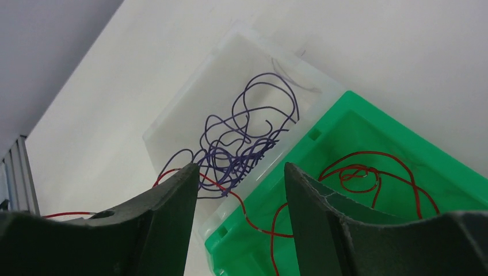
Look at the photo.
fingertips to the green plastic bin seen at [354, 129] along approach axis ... 1.0 in
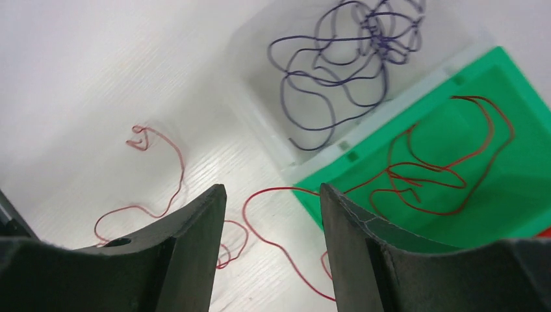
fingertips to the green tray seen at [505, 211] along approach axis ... 0.8 in
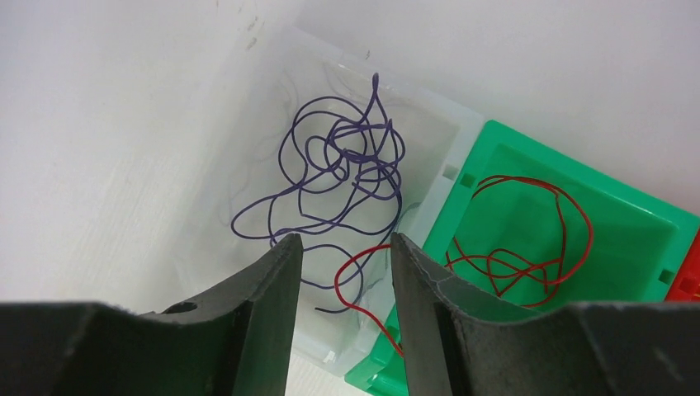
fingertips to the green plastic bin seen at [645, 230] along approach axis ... 1.1 in
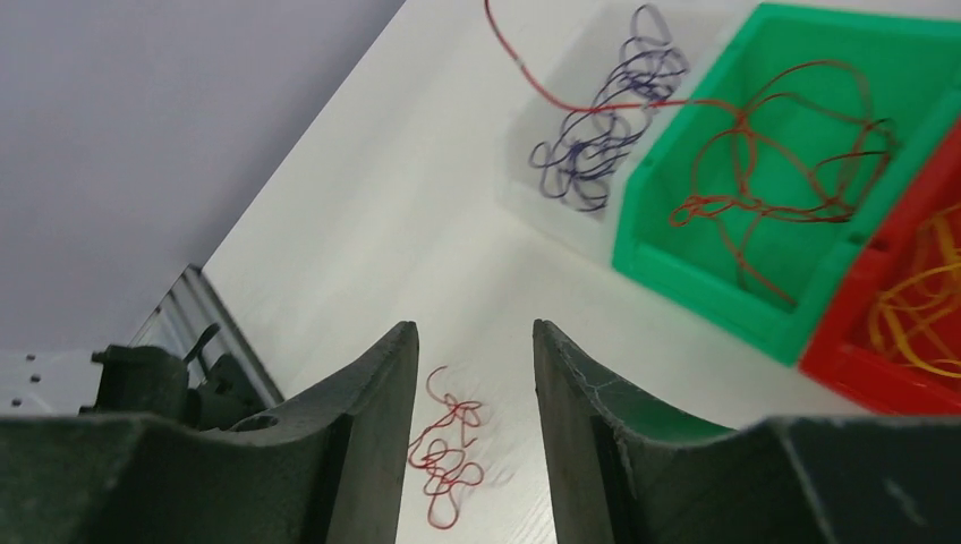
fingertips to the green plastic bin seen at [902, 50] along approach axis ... 6.7 in
